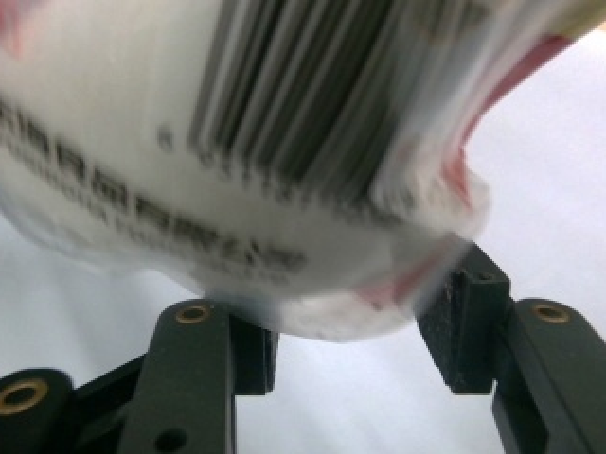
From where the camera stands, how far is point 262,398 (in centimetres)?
18.3

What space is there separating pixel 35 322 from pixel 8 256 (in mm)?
60

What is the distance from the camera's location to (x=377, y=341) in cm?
19.1

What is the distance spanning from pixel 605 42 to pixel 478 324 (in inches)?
13.35

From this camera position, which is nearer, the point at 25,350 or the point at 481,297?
the point at 481,297

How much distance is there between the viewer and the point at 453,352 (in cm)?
7.9

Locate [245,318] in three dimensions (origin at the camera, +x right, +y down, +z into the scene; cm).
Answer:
(-1.1, 1.7, 7.8)

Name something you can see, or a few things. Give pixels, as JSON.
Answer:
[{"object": "pouch", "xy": [226, 142]}]

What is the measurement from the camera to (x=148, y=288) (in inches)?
8.98

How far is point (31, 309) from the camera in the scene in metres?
0.23

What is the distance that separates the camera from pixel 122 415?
0.07 metres

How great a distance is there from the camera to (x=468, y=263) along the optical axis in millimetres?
79

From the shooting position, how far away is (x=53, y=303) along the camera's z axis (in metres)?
0.23

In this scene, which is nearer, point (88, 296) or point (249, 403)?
point (249, 403)

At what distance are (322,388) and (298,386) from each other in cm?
1.1

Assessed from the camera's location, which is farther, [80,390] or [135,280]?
[135,280]

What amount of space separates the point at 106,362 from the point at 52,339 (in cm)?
3.8

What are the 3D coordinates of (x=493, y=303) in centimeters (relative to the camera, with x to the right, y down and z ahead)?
(3.5, 1.4, 7.4)
